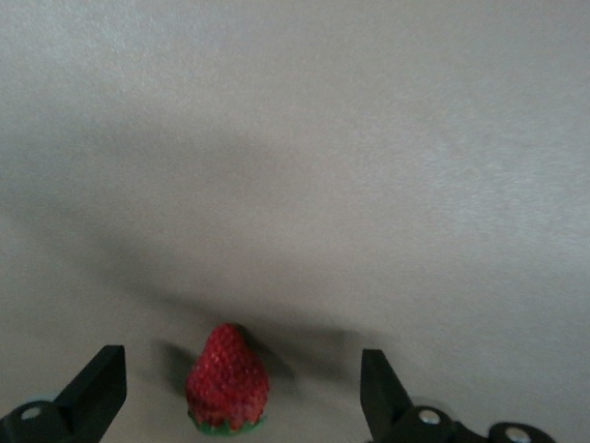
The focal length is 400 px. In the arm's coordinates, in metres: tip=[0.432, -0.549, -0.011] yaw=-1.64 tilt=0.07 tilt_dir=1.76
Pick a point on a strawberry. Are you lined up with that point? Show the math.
Strawberry: at (228, 380)
Spot straight below the gripper: (244, 371)
Offset right in the picture: about -0.003 m
Offset up in the picture: about 0.008 m, ignoring height (the point only appears below the landing spot because of the viewpoint)
Picture right, in the arm's axes = (cos(yaw), sin(yaw)) = (cos(-1.64), sin(-1.64)) = (-0.069, -0.998)
Picture up, in the arm's axes = (-sin(yaw), cos(yaw)) = (0.998, -0.069)
Move = offset right * picture right + offset up * picture up = -0.003 * (-0.069, -0.998) + 0.008 * (0.998, -0.069) = (0.008, 0.002) m
Target = tip + move = (0.432, -0.549) + (0.008, 0.002) = (0.440, -0.547) m
Distance to move = sqrt(0.008^2 + 0.002^2) = 0.008 m
Lined up (within 0.02 m)? 0.008 < 0.02, so yes
